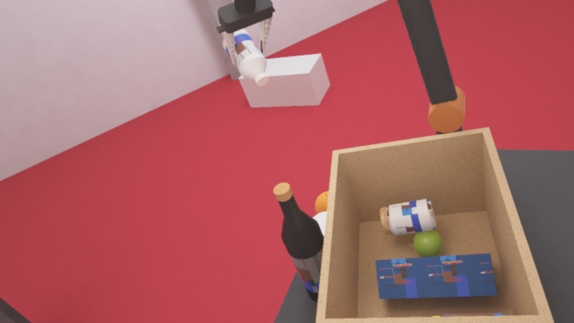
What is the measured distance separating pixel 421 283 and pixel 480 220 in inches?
9.51

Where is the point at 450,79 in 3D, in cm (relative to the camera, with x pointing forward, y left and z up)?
(90.8, -33.6, 16.7)

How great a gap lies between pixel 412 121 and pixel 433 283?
1889mm

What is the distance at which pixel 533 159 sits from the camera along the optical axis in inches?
40.61

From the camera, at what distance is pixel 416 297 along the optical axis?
2.618 feet

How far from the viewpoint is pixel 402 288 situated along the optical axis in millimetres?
809

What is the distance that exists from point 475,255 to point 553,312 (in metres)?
0.155

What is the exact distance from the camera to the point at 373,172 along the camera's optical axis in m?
0.932

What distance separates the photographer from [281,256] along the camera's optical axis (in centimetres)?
209.6

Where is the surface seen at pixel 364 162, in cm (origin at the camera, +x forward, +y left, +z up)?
(91.8, -16.1, -0.3)

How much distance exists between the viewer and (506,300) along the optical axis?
0.798m

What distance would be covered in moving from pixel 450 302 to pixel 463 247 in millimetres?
132

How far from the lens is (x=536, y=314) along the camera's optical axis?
56.9cm

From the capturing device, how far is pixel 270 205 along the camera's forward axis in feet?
7.849

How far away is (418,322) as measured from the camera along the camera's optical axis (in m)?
0.589

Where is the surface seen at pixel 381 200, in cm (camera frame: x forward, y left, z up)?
(98.3, -21.1, -8.8)

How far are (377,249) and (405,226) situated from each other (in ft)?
0.379

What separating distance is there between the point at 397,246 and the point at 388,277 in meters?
0.147
